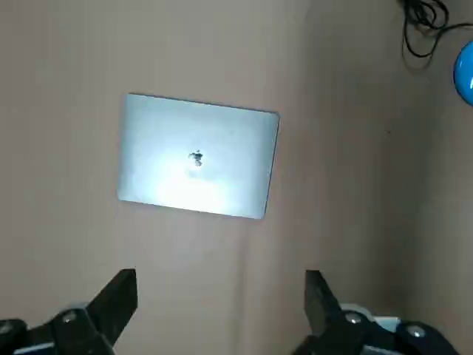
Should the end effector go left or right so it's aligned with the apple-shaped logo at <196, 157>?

left

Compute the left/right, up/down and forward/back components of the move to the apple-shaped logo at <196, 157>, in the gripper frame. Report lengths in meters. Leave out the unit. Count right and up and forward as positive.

[-0.083, 0.044, 0.431]

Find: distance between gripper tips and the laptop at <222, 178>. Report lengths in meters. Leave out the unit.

0.433

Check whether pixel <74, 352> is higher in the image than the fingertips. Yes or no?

No.

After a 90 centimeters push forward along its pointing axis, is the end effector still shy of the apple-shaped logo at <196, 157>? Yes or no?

No.

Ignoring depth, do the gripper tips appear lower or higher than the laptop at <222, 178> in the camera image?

Lower.

